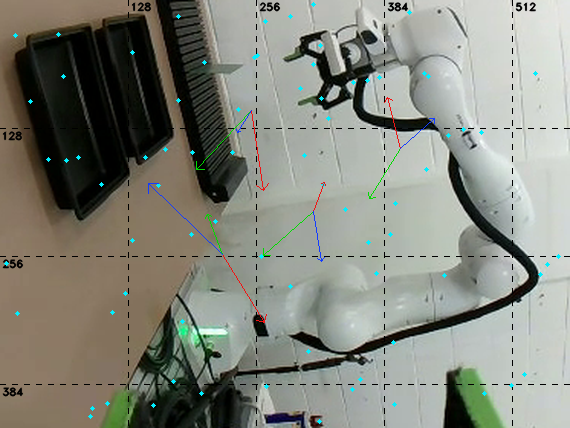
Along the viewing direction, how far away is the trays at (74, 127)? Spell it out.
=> Twenty-three inches.
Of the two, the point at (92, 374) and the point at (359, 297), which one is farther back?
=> The point at (359, 297).
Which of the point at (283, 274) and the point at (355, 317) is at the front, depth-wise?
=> The point at (355, 317).
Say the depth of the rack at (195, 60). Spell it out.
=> Thirty-eight inches.
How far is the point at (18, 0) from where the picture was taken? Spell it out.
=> Nineteen inches.
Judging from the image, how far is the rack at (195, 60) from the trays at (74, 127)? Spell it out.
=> Seventeen inches.
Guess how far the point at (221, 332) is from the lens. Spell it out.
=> Forty-five inches.
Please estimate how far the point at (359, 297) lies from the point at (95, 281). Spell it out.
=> Twenty-four inches.
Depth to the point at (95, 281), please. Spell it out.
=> Twenty-three inches.
